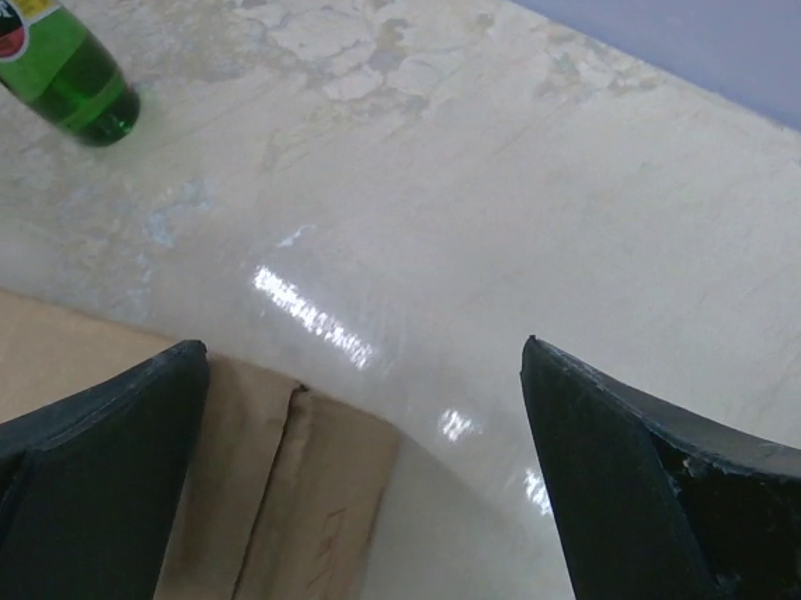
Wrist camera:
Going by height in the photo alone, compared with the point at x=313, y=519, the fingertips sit higher.
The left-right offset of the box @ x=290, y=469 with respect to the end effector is 2 cm left.
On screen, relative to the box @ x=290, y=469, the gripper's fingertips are higher.
